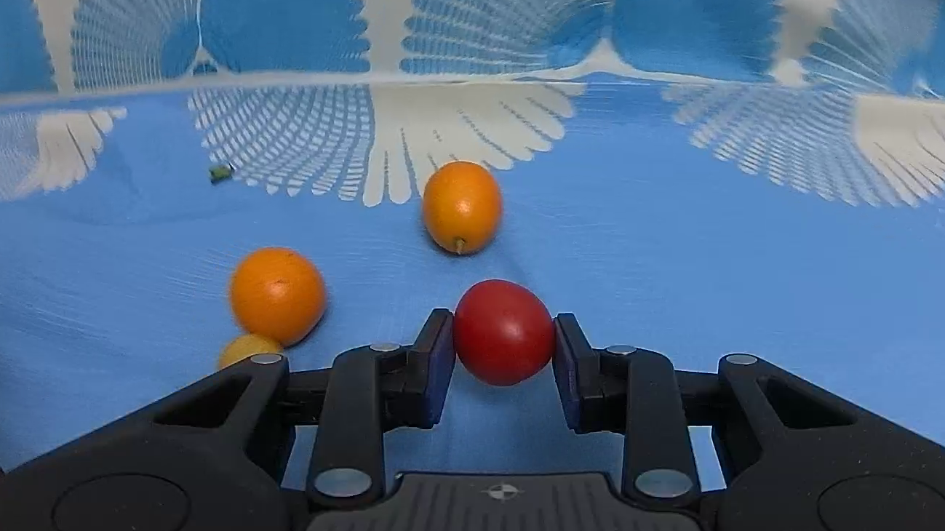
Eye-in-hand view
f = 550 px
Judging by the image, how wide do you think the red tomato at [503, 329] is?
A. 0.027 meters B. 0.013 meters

A. 0.027 meters

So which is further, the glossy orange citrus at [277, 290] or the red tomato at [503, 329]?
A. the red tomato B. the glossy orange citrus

B. the glossy orange citrus

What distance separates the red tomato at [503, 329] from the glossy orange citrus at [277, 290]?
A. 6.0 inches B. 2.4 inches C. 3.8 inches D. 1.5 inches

C. 3.8 inches

